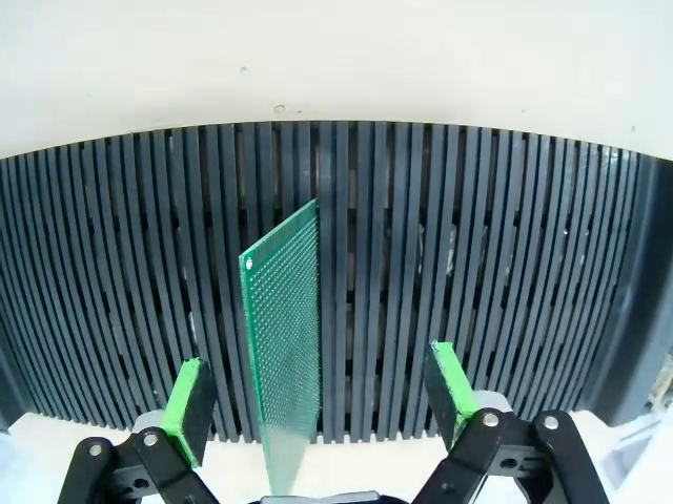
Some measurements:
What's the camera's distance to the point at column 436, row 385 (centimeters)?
I'd estimate 12.2 cm.

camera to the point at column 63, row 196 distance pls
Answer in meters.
Looks like 0.157 m.

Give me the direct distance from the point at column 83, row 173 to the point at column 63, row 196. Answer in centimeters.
approx 1.9 cm

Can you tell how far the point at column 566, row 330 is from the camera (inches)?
Close to 7.6 in.

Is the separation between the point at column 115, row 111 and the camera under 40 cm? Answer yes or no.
Yes

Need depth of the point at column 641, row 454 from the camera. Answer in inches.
Approximately 13.1 in.

